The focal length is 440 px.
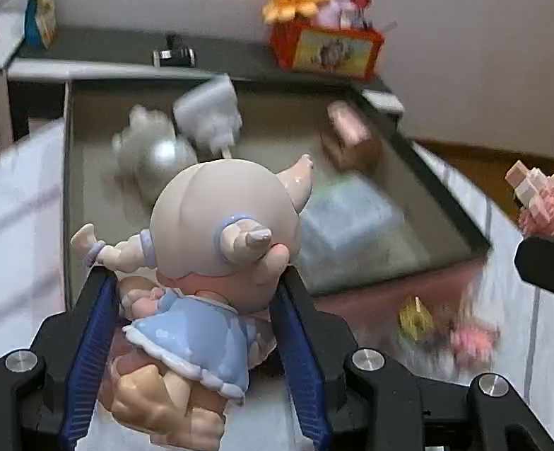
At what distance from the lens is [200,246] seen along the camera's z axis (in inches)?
3.94

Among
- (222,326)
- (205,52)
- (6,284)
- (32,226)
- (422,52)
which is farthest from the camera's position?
(422,52)

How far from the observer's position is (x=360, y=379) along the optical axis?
8.1 cm

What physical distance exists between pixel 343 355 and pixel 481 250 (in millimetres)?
235

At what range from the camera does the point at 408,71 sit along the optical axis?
1654 mm

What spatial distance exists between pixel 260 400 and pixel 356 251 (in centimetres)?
11.8

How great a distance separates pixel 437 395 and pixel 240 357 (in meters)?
0.045

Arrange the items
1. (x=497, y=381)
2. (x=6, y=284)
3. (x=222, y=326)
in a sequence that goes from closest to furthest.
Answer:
(x=497, y=381) → (x=222, y=326) → (x=6, y=284)

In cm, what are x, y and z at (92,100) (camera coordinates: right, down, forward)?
(-15.5, -10.5, 33.5)

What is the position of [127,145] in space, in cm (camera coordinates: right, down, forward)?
(-11.0, -5.8, 30.4)

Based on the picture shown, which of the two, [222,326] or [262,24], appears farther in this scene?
[262,24]

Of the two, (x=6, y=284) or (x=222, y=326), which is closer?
(x=222, y=326)

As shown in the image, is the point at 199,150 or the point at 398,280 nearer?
the point at 398,280

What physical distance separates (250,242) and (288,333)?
2.4 cm

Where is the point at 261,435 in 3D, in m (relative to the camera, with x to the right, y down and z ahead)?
(-0.004, 0.114, 0.218)

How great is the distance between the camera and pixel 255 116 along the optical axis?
0.409 m

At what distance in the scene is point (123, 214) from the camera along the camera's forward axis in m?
0.299

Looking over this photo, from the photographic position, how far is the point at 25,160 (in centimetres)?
31.1

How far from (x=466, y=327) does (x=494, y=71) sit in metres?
1.859

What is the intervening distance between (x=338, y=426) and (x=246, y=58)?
1.329 m

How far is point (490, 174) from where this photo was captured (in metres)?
2.026

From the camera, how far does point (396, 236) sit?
1.169 feet

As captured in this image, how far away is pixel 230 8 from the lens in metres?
1.312
